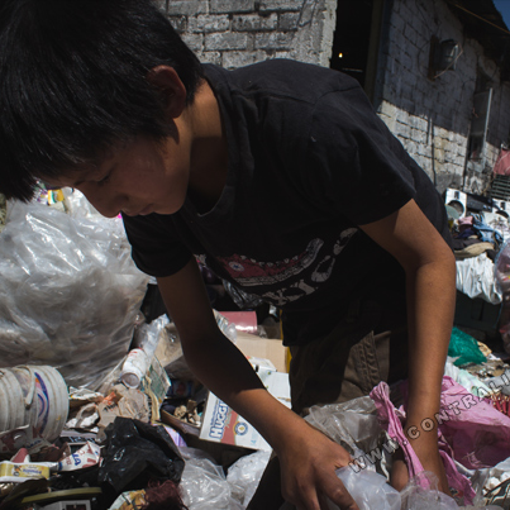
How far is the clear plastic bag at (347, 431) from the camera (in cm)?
103.2
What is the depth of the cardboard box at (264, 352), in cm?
319.9
